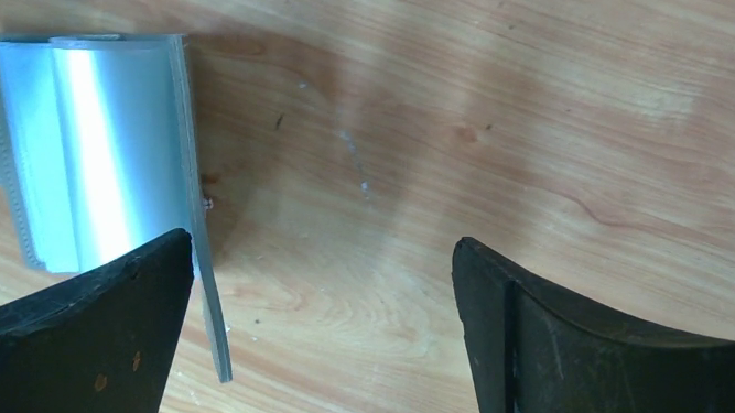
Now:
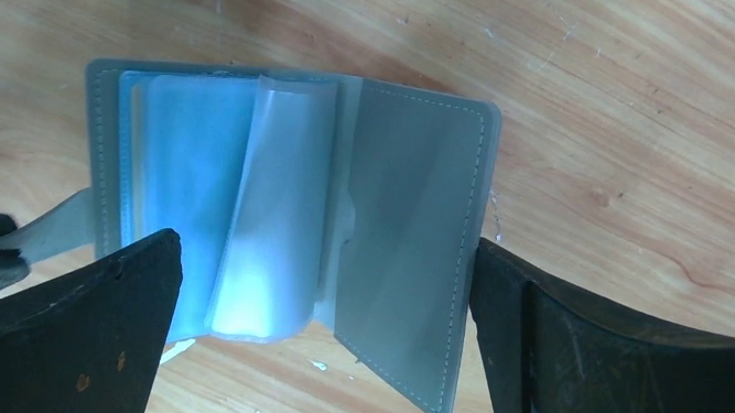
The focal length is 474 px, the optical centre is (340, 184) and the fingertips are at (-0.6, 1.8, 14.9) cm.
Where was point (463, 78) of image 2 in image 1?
[291, 22]
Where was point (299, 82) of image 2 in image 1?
[99, 40]
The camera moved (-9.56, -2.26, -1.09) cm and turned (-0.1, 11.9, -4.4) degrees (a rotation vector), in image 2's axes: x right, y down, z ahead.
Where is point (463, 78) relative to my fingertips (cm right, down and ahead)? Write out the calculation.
Match in image 1: (291, 22)
Lens distortion: small
Without the rotation = (291, 22) rotated by (0.1, -11.9, 4.4) degrees = (201, 7)
Disparity in x = 201 − 463 = -262 px
Pixels from centre = 201 − 340 = -139 px
Depth = (focal length × move right − pixels from centre × move ahead) / disparity = (474 × (-9.56) − (-139) × (-1.09)) / (-262) = (-4531.44 − 151.51) / (-262) = -4682.95 / (-262) = 17.9 cm
Right of the camera = (x − centre x) × depth / focal length = (463 − 340) × 17.9 / 474 = 4.6 cm
Down from the camera = (y − centre y) × depth / focal length = (78 − 184) × 17.9 / 474 = -4.0 cm
From the fingertips = (right, down, depth) − fingertips = (4.6, -4.0, 17.9) − (-0.6, 1.8, 14.9) = (5.2, -5.8, 3.0) cm
Between the fingers? no
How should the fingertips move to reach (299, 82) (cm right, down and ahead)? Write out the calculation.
Match in image 1: (99, 40)
Lens distortion: small
Without the rotation = (99, 40) rotated by (0.1, -11.9, 4.4) degrees = (-27, -6)
Disparity in x = -27 − 299 = -326 px
Pixels from centre = -27 − 340 = -367 px
Depth = (focal length × move right − pixels from centre × move ahead) / disparity = (474 × (-9.56) − (-367) × (-1.09)) / (-326) = (-4531.44 − 400.03) / (-326) = -4931.47 / (-326) = 15.1 cm
Right of the camera = (x − centre x) × depth / focal length = (299 − 340) × 15.1 / 474 = -1.3 cm
Down from the camera = (y − centre y) × depth / focal length = (82 − 184) × 15.1 / 474 = -3.2 cm
From the fingertips = (right, down, depth) − fingertips = (-1.3, -3.2, 15.1) − (-0.6, 1.8, 14.9) = (-0.7, -5.0, 0.2) cm
Between the fingers? no
